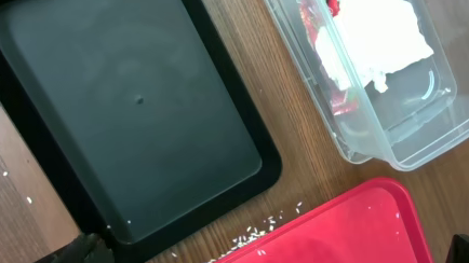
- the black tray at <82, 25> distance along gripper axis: 0.267 m
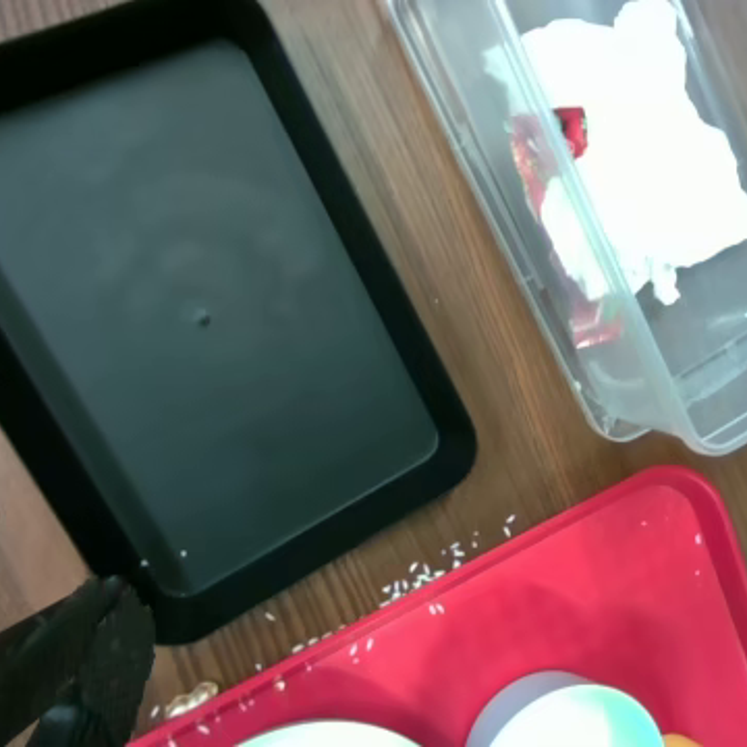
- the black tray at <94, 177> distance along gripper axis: 0.266 m
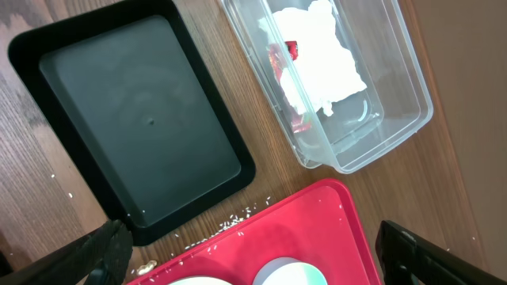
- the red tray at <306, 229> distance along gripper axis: 0.246 m
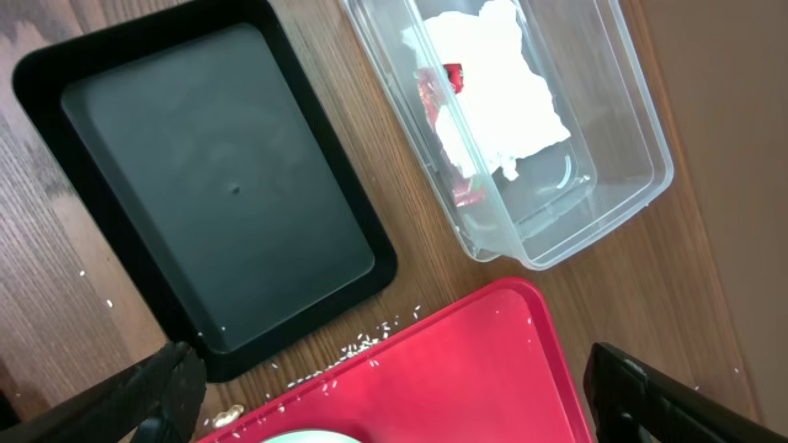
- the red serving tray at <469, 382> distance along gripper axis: 0.231 m
